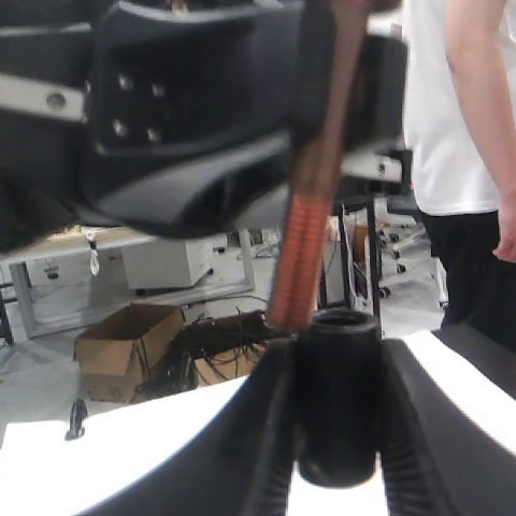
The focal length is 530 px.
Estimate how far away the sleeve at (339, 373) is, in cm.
10.4
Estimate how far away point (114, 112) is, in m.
0.126
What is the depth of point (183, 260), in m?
2.853
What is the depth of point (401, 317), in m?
2.441
